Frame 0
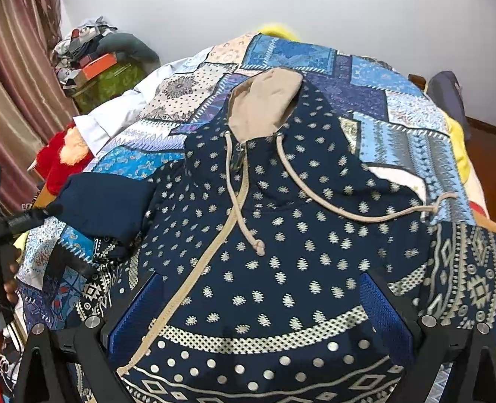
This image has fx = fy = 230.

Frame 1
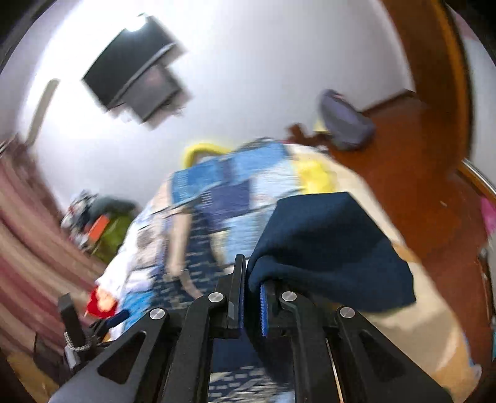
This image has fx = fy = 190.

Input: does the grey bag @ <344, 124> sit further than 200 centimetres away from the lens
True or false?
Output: False
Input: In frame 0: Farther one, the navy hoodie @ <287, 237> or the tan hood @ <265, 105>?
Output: tan hood
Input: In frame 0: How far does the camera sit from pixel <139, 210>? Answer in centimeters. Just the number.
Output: 33.8
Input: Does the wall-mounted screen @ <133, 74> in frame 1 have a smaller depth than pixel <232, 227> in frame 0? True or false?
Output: False
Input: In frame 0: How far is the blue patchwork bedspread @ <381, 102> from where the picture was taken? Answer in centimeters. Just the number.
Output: 37.1
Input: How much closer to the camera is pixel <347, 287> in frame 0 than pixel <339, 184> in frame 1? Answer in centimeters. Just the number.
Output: 23.5
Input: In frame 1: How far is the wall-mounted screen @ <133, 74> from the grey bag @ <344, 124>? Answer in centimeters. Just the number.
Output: 156.3
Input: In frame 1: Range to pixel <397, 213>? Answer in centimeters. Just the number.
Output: 75.4
